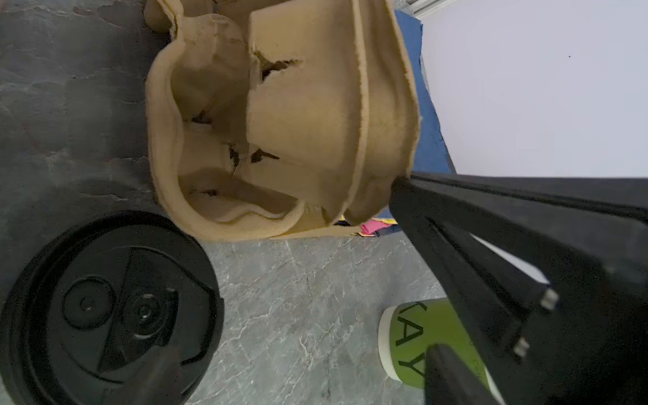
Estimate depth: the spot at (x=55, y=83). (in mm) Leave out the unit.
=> 174
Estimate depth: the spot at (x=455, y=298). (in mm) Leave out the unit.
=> 141
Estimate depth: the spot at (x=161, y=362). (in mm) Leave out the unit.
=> 86
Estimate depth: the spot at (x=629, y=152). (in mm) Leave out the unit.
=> 528
